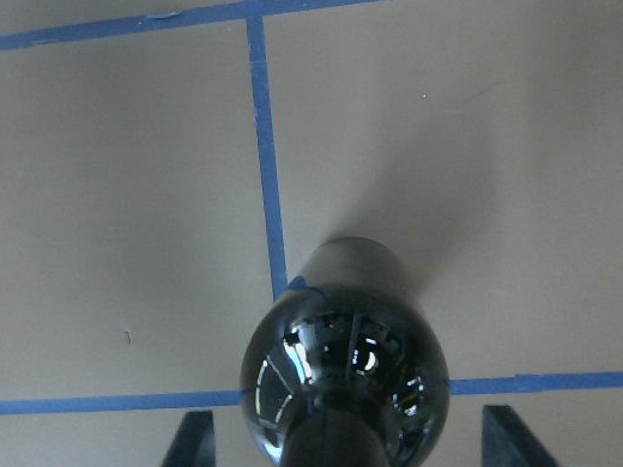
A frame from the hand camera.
Relative to the camera, point column 95, row 240 sits at a depth of 35.5 centimeters.
The picture puts point column 74, row 167 at a depth of 35.0 centimeters.
The 3D distance between point column 95, row 240 and point column 542, row 2 comes to 30.3 centimeters.
